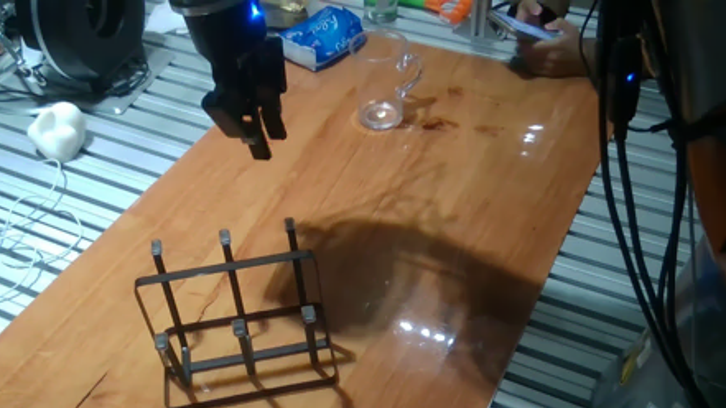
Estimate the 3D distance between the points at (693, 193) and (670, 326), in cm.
19.9
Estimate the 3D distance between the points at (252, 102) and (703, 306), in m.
0.476
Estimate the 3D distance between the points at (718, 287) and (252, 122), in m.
0.477
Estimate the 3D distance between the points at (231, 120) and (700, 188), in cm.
44.7
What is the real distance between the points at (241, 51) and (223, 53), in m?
0.017
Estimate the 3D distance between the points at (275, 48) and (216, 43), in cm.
10.3
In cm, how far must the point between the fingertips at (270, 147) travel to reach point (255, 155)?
3.3
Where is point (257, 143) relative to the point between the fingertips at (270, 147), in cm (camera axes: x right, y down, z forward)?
-0.9, 0.4, -3.7
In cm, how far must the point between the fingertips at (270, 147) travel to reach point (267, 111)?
3.9
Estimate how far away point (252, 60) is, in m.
0.775
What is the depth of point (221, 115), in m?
0.760
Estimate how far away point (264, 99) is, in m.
0.830
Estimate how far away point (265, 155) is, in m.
0.823
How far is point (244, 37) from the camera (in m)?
0.725
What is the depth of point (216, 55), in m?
0.733
